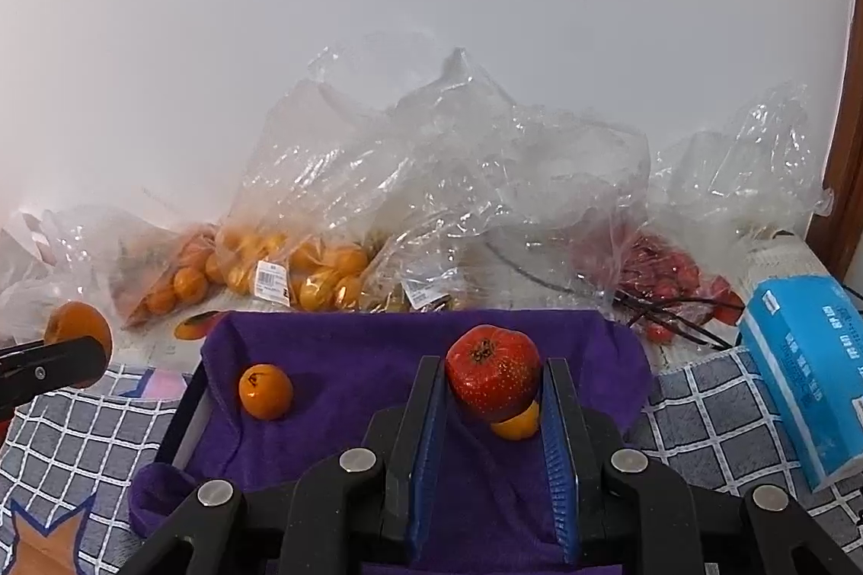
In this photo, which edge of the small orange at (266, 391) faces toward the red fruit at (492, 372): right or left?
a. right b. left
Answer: a
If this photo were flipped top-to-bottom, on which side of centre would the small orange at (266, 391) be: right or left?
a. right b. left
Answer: b
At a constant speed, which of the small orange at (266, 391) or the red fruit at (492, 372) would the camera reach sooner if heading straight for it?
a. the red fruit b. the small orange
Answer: a
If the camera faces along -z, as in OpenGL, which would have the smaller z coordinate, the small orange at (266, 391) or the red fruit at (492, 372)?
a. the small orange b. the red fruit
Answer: a
